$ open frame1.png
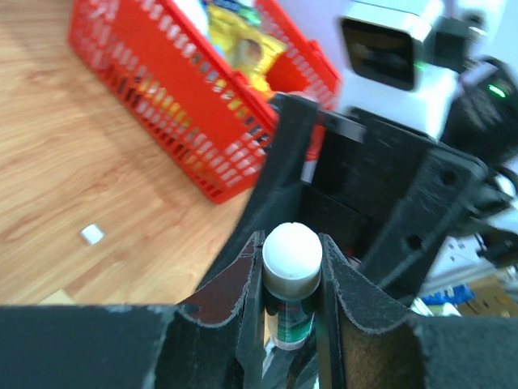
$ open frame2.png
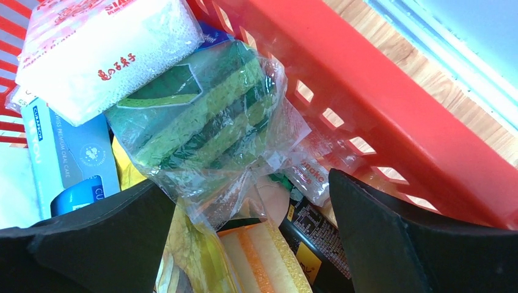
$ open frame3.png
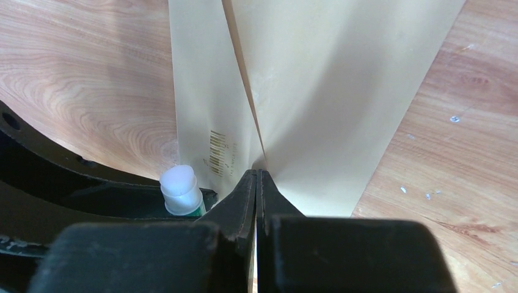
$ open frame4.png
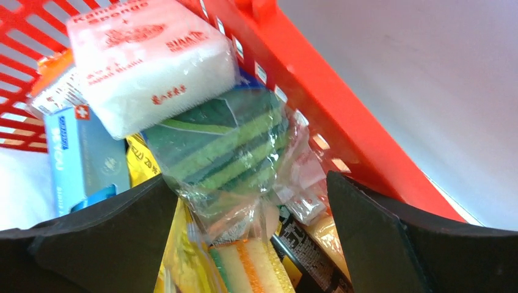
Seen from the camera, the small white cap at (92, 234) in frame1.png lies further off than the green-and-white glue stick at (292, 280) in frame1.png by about 403 mm.
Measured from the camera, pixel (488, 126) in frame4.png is 240 mm away.
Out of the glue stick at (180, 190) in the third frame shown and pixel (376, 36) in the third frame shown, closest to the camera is pixel (376, 36) in the third frame shown.
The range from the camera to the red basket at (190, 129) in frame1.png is 590 mm.
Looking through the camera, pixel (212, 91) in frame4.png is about 132 mm away.
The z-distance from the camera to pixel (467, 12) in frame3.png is 84 mm.
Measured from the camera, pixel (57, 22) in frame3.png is 149 mm away.
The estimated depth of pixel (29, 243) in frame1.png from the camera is 455 mm.
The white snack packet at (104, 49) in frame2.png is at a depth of 107 mm.
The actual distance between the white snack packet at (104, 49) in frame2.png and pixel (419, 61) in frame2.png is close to 317 mm.
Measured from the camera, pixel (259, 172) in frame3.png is 137 mm away.
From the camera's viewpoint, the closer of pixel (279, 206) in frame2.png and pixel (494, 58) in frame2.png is pixel (279, 206) in frame2.png.
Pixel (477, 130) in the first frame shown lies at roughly 204 mm from the camera.
